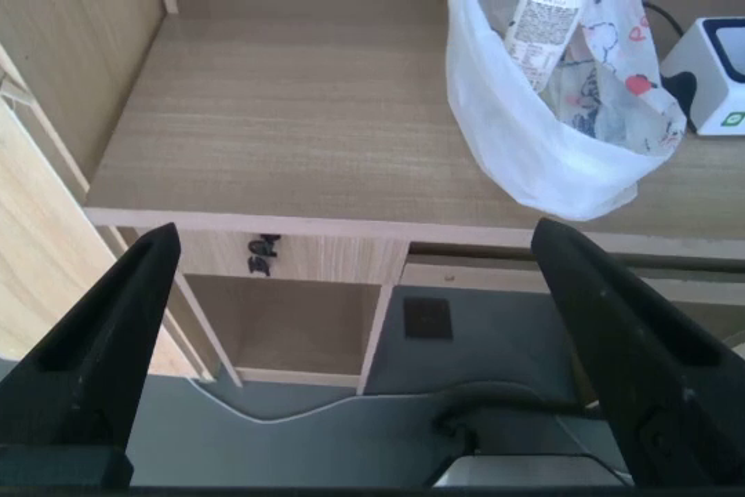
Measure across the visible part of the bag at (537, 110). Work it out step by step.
True span ~ 19.8 cm
Endpoints: (453, 110), (680, 110)
Apparent span = 680 - 453 = 227 px
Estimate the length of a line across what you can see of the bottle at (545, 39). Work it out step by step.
True span ~ 5.6 cm
Endpoints: (511, 25), (565, 48)
Apparent span = sqrt((565 - 511)**2 + (48 - 25)**2) = 59 px
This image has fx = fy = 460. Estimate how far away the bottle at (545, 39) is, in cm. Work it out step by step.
Distance from the camera = focal length * true span / apparent span = 460 * 5.6 / 59 = 43.7 cm
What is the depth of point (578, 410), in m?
1.005
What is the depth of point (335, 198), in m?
0.425
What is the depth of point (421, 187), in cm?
43.1
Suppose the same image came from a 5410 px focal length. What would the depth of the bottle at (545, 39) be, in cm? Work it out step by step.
Distance from the camera = focal length * true span / apparent span = 5410 * 5.6 / 59 = 513.5 cm
